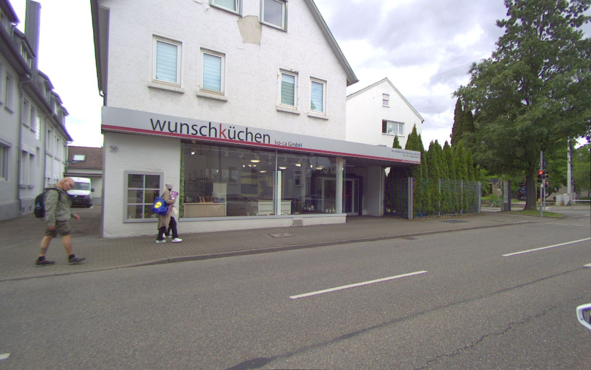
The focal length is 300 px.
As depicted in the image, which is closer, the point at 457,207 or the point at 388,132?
the point at 457,207

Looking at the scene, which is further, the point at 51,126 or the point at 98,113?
the point at 51,126

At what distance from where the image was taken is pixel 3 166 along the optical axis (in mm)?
13435

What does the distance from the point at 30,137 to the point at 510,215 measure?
28.4 m

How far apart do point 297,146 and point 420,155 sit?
8.50 metres

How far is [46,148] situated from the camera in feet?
70.1

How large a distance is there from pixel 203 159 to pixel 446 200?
13912mm

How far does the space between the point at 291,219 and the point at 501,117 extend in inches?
762

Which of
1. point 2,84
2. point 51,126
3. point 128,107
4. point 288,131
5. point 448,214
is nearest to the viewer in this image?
point 128,107

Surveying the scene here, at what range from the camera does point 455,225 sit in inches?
514

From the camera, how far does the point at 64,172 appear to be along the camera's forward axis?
97.8 feet

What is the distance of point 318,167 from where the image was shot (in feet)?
75.9

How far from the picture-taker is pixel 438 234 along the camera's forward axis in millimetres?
11142

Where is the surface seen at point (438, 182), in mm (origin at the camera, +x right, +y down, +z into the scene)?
(8094, -248, 17408)

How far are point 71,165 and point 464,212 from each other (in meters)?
35.8

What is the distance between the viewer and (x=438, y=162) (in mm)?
17573

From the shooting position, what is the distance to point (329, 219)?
13101 millimetres

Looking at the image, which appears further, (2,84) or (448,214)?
(448,214)

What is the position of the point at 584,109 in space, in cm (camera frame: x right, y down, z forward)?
(1759, -454, 1856)

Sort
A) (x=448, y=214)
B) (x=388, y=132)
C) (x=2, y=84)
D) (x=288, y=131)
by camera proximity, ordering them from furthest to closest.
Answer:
(x=388, y=132), (x=448, y=214), (x=2, y=84), (x=288, y=131)

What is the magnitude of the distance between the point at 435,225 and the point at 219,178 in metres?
10.5

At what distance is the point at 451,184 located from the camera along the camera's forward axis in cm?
1815

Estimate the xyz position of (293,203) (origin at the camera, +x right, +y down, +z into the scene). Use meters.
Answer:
(-0.23, 0.78, 15.31)
